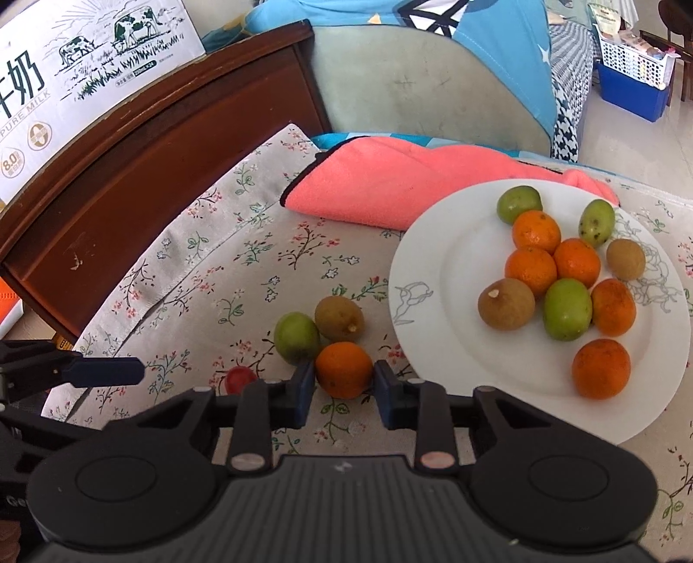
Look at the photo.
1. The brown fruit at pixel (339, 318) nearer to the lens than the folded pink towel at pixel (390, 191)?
yes
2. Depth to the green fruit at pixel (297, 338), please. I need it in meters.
Somewhere near 0.180 m.
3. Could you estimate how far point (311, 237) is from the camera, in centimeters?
About 27.4 cm from the camera.
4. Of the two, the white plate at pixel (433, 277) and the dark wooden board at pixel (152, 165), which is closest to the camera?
Should be the white plate.
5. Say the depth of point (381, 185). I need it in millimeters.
Somewhere near 254 mm.
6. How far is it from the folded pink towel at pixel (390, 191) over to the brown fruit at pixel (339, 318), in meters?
They're about 0.125 m apart.
